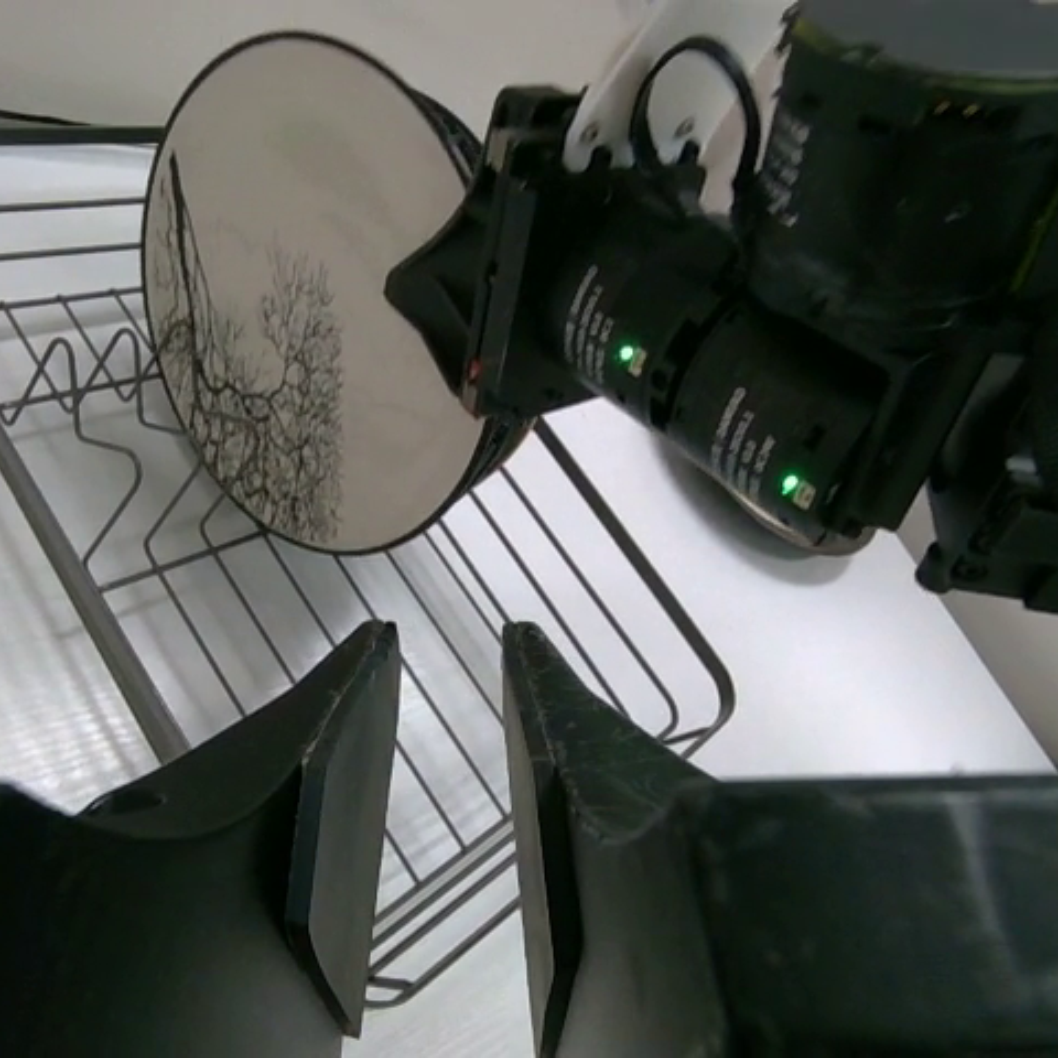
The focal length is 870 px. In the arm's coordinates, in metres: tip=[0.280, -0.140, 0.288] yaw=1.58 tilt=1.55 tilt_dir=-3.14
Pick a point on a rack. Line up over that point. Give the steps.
Rack: pixel (14, 331)
Where the gripper would land: (155, 956)
Gap right in the picture ≈ -0.144 m
Gap up in the picture ≈ 0.298 m
Picture right, in the arm's axes = (cos(yaw), sin(yaw)) = (cos(1.58), sin(1.58)) = (-0.009, 1.000)
Picture up, in the arm's axes = (-sin(yaw), cos(yaw)) = (-1.000, -0.009)
Move = gap right × picture right + gap up × picture up = -0.144 × (-0.009, 1.000) + 0.298 × (-1.000, -0.009) = (-0.297, -0.147) m
Target = tip + move = (0.280, -0.140) + (-0.297, -0.147) = (-0.017, -0.287) m
Length of the move = √((-0.297)² + (-0.147)²) = 0.331 m
Lined up before moving (within 0.02 m)? 0.331 ≥ 0.02, so no
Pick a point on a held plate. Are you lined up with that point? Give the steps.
Held plate: pixel (287, 309)
Where the gripper would land: (155, 956)
Gap right in the picture ≈ -0.021 m (measured in the arm's xy plane; from this camera angle, the point appears right of the landing spot)
Gap up in the picture ≈ 0.232 m
Picture right, in the arm's axes = (cos(yaw), sin(yaw)) = (cos(1.58), sin(1.58)) = (-0.009, 1.000)
Picture up, in the arm's axes = (-sin(yaw), cos(yaw)) = (-1.000, -0.009)
Move = gap right × picture right + gap up × picture up = -0.021 × (-0.009, 1.000) + 0.232 × (-1.000, -0.009) = (-0.232, -0.023) m
Target = tip + move = (0.280, -0.140) + (-0.232, -0.023) = (0.048, -0.163) m
Length of the move = √((-0.232)² + (-0.023)²) = 0.233 m
Lined up (within 0.02 m)? 0.233 ≥ 0.02, so no
